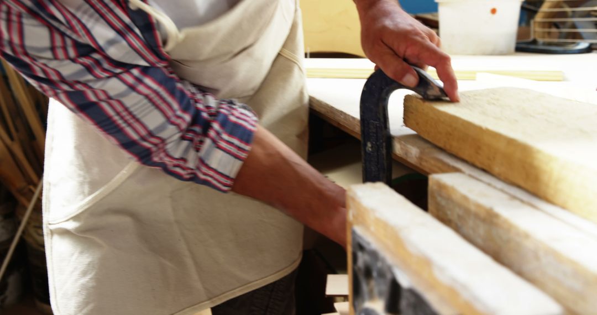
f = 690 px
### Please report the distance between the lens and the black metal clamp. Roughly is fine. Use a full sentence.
Looking through the camera, the black metal clamp is about 858 mm away.

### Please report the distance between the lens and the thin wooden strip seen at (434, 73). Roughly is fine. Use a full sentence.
Looking through the camera, the thin wooden strip seen at (434, 73) is about 1158 mm away.

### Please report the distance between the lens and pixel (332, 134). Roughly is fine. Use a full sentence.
Looking through the camera, pixel (332, 134) is about 1505 mm away.

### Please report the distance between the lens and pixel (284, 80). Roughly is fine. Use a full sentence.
Looking through the camera, pixel (284, 80) is about 1016 mm away.

